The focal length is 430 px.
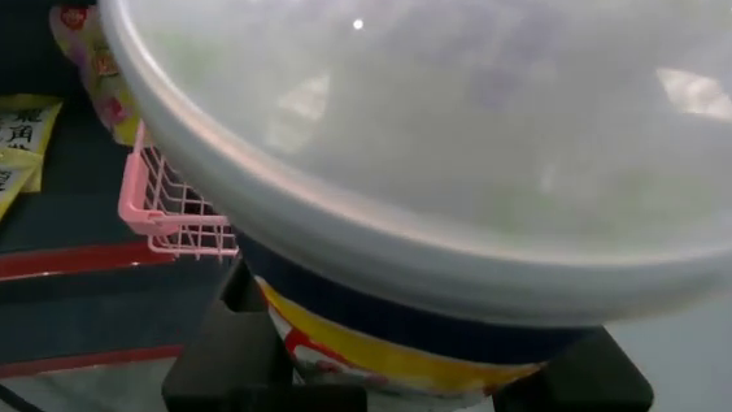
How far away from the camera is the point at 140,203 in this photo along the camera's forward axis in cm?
40.5

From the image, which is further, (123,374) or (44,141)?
(123,374)

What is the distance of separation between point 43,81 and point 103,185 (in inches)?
8.48

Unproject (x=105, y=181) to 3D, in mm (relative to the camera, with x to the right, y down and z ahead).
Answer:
(-405, -38, 650)

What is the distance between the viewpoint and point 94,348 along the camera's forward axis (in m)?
0.89

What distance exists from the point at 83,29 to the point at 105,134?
0.18m

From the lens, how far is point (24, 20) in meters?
0.59

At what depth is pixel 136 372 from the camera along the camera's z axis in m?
0.91

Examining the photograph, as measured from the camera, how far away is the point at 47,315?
91.1 centimetres

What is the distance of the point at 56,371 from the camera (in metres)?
0.90

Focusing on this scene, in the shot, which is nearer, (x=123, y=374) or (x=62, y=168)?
(x=62, y=168)

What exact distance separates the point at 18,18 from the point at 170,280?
58.4 centimetres

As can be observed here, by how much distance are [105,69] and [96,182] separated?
0.17m

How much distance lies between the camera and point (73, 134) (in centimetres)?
68.2

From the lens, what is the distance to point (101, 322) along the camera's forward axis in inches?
35.98

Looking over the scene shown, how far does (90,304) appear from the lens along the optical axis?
0.93 metres

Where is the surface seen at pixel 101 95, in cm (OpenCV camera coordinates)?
(-39.3, -16.5, 62.0)

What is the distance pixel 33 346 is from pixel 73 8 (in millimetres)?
719

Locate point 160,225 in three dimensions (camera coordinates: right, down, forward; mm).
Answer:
(-191, 18, 392)

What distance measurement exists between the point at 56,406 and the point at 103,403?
9.4 cm
